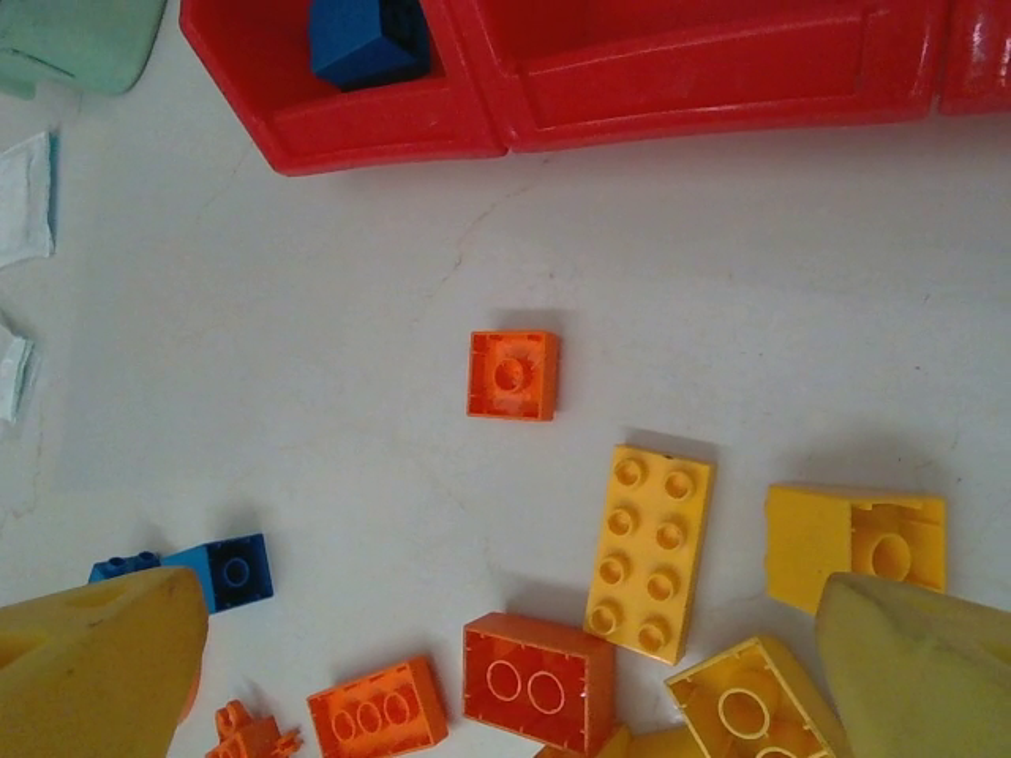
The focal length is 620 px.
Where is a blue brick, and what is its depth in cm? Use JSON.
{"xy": [233, 569], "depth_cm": 29.3}
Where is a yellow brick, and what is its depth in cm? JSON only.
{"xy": [657, 493], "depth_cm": 19.4}
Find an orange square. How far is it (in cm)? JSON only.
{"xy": [514, 363], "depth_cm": 22.4}
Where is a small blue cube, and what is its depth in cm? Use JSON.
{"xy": [370, 43], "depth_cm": 24.2}
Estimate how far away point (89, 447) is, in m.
0.406
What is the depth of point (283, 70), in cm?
25.8
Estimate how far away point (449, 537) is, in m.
0.247
